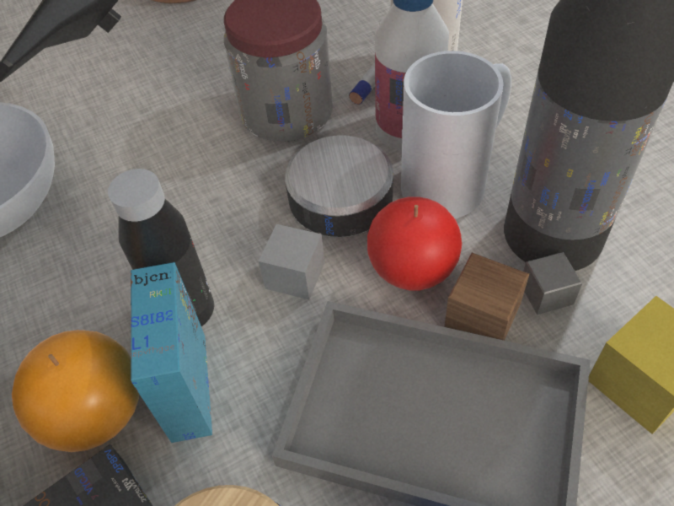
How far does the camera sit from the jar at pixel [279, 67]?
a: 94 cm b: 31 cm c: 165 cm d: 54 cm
d
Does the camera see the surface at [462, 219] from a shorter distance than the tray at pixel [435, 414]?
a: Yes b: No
b
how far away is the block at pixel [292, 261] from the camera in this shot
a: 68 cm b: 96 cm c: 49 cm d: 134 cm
c
